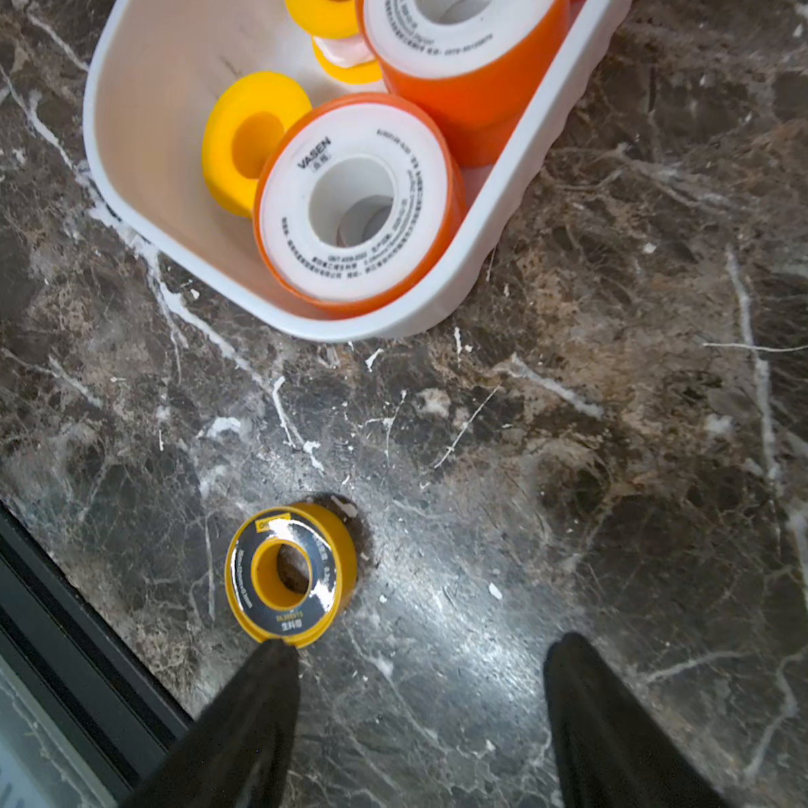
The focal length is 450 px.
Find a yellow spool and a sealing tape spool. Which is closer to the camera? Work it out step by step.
Yellow spool: at (263, 105), depth ≈ 19.4 cm
Sealing tape spool: at (344, 214), depth ≈ 17.3 cm
Depths: 17.3 < 19.4
Answer: sealing tape spool
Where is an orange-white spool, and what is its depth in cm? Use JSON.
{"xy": [465, 57], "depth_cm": 14.3}
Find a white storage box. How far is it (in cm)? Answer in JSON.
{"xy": [174, 52], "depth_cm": 18.5}
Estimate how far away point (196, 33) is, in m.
0.189
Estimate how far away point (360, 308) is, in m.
0.148
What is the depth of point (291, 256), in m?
0.156
